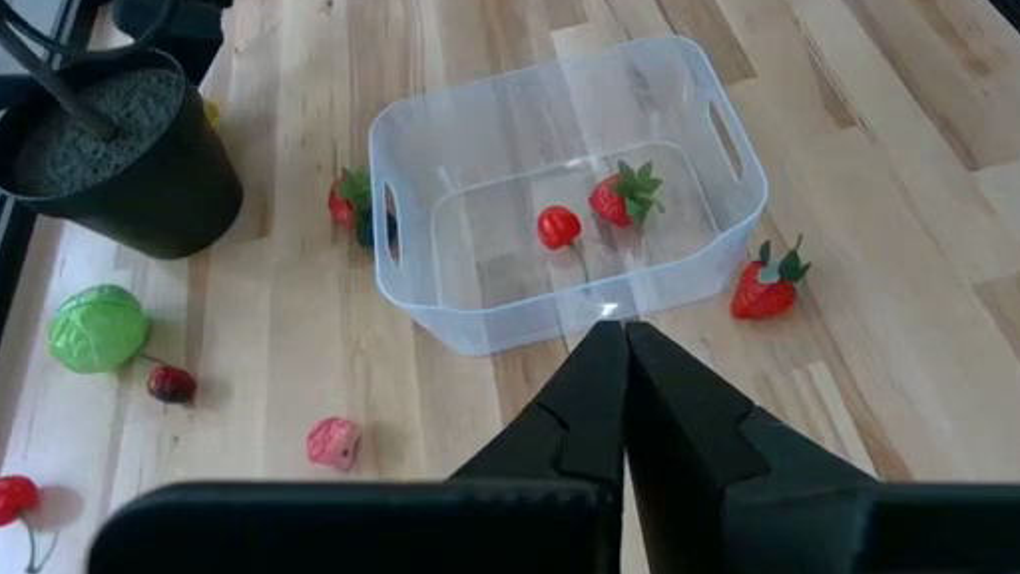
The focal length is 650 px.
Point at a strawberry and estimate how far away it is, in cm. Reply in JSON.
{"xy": [765, 284], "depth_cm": 34.8}
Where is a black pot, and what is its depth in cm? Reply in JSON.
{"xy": [164, 206], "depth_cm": 38.5}
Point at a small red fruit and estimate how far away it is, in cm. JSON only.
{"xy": [558, 220], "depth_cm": 38.8}
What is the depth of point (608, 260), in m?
0.39
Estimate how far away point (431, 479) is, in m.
0.33
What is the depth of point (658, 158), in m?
0.42
